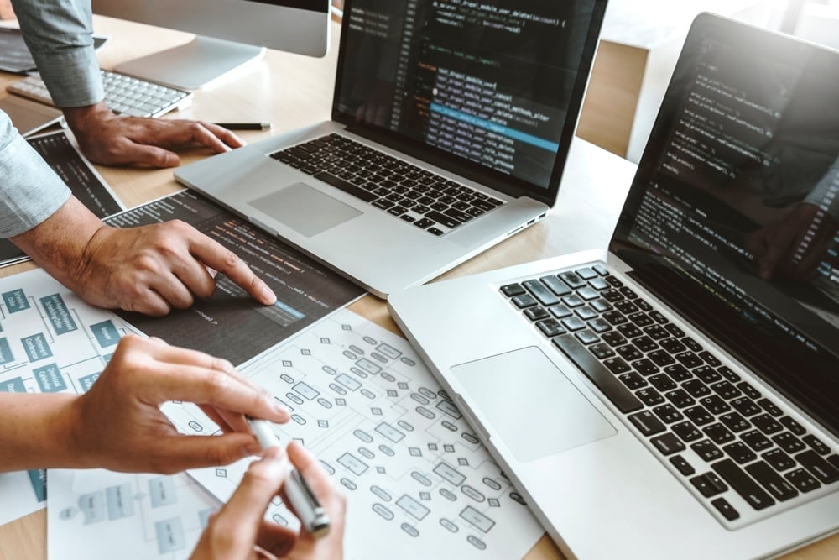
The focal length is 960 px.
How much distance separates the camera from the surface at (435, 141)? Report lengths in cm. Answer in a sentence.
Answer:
Relative to the camera, the surface at (435, 141) sits at a depth of 105.0 centimeters.
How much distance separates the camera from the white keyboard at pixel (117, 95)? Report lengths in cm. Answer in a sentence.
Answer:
Relative to the camera, the white keyboard at pixel (117, 95) sits at a depth of 123.3 centimeters.
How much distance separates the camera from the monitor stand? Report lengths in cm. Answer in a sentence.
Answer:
Relative to the camera, the monitor stand sits at a depth of 134.4 centimeters.
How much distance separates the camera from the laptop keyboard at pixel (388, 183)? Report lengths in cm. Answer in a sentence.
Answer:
Relative to the camera, the laptop keyboard at pixel (388, 183) sits at a depth of 101.9 centimeters.
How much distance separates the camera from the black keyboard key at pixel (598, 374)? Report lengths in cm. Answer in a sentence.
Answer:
Relative to the camera, the black keyboard key at pixel (598, 374) sits at a depth of 75.9 centimeters.
